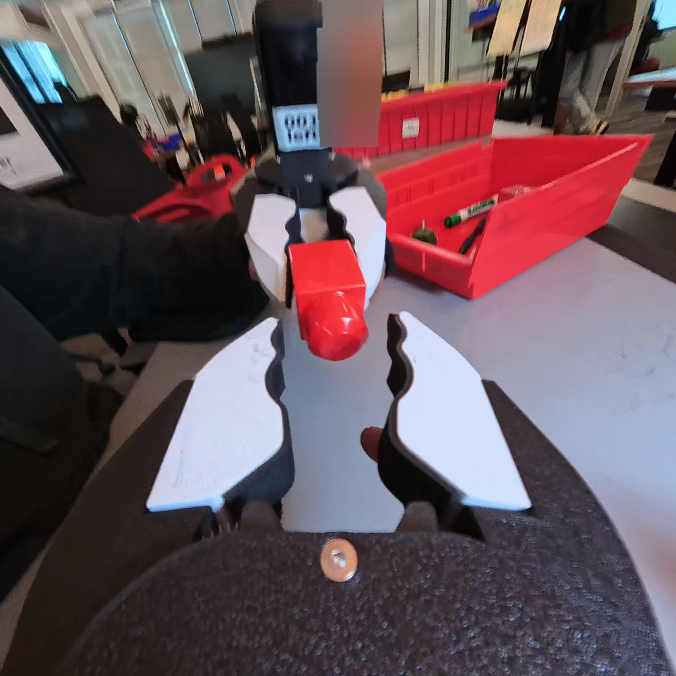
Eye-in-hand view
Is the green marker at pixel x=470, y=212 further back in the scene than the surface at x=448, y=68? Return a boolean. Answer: False
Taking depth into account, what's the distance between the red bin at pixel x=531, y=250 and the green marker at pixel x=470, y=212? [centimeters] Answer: 18.7 cm.
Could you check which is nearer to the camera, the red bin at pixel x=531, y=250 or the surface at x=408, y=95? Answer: The red bin at pixel x=531, y=250.
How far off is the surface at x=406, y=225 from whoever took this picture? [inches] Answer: 19.1 in.
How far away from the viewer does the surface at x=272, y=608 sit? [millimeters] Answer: 44 mm.
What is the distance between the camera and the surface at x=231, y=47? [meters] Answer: 4.341 m.
